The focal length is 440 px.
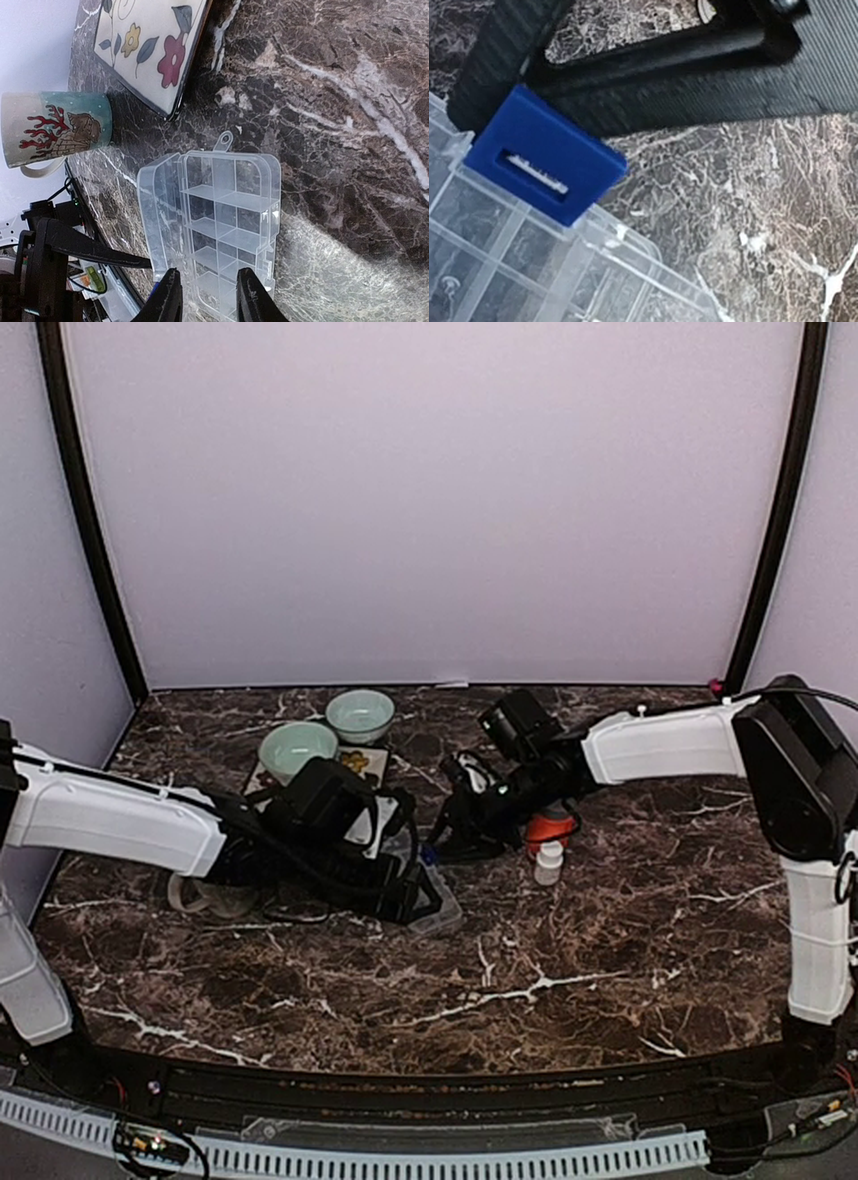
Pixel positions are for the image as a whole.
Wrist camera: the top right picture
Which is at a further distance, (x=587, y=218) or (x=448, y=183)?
(x=587, y=218)

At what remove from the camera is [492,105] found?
0.079 meters

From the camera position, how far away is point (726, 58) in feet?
0.228

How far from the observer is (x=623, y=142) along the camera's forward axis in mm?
175

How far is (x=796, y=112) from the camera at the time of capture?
6.9cm

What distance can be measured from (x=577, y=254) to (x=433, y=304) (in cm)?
5.4

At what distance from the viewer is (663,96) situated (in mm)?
73

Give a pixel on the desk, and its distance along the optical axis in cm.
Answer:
(820,213), 23.2 cm

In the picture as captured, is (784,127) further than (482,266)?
Yes

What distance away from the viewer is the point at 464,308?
130 mm

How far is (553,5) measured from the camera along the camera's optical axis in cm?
6.9

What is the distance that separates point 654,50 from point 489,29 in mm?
29

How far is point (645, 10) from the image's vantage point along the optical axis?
196mm

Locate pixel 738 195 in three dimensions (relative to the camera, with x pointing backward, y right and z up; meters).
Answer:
(-0.201, 0.044, -0.016)

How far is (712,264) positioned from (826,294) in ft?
0.282

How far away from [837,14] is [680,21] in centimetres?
15.4

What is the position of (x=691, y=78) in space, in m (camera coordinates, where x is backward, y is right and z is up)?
(-0.070, 0.008, 0.013)

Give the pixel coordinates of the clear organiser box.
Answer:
[446,251]

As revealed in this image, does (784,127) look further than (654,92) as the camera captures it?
Yes
